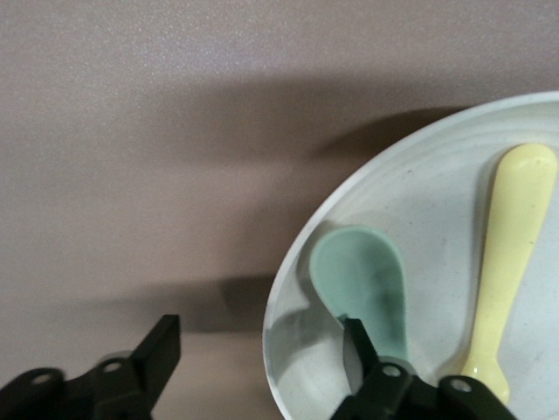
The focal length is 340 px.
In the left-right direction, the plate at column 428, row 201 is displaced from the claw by 0.07 m right.
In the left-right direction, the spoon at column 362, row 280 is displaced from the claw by 0.05 m right.
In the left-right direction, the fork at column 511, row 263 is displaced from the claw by 0.11 m right.
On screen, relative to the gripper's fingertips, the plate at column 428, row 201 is higher.
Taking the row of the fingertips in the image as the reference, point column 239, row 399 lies below it.
